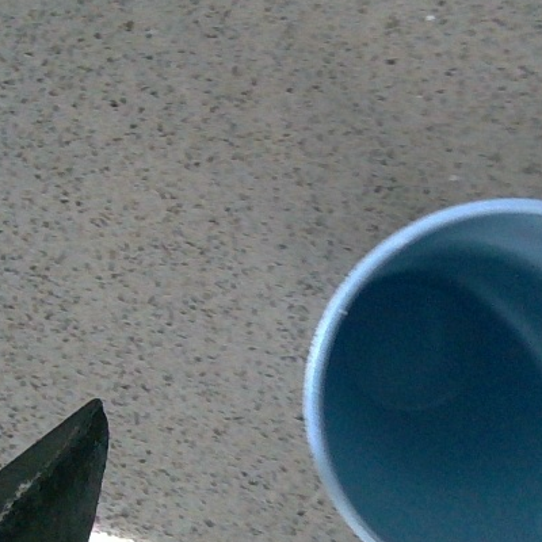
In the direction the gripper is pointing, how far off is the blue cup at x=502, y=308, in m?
about 0.081 m

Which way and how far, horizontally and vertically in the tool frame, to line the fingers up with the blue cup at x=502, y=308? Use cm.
6.9 cm to the right / 2.3 cm down

